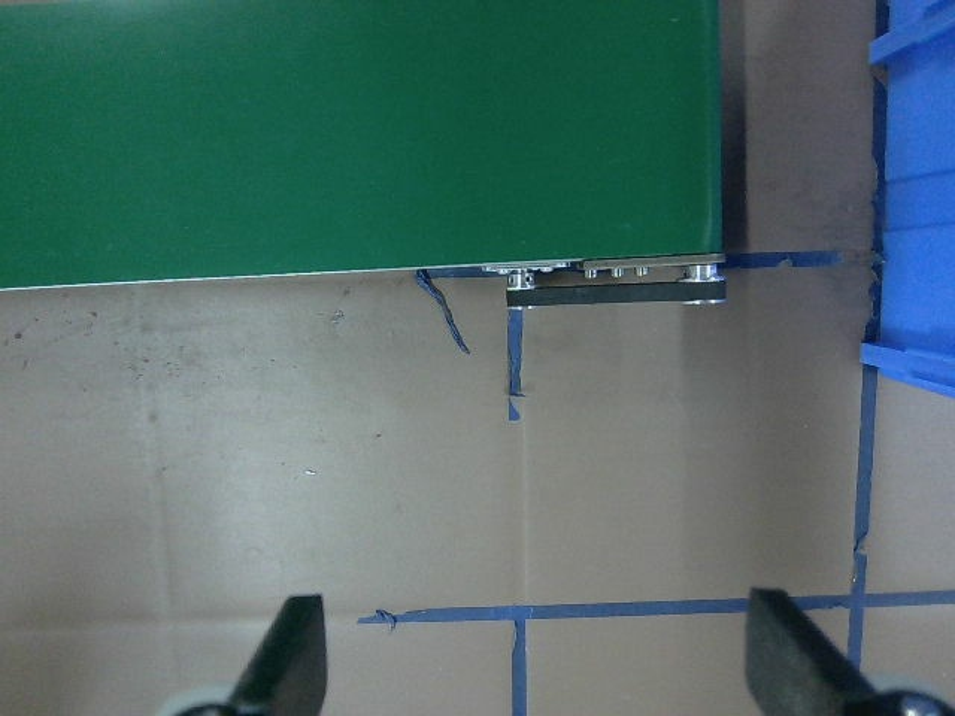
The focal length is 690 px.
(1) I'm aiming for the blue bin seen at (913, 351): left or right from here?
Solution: right
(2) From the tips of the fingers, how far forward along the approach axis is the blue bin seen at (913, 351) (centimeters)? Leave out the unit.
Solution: 25
